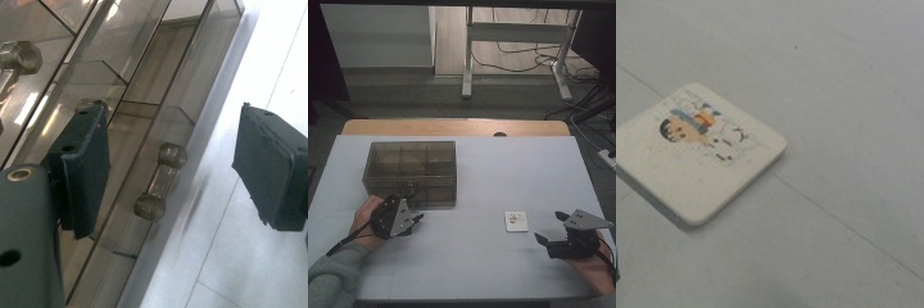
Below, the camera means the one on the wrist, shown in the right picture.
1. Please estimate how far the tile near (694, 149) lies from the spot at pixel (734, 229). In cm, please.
approx 3.8cm
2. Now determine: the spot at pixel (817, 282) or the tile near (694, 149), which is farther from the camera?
Farther: the tile near (694, 149)
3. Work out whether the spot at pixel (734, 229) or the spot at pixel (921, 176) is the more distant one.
The farther one is the spot at pixel (921, 176).
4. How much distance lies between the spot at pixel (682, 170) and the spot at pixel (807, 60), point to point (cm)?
Just about 10.2cm.
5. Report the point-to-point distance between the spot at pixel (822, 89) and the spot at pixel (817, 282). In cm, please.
About 10.4cm, straight-line.
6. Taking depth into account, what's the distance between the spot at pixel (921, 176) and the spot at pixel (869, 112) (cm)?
I'd say 4.1cm.
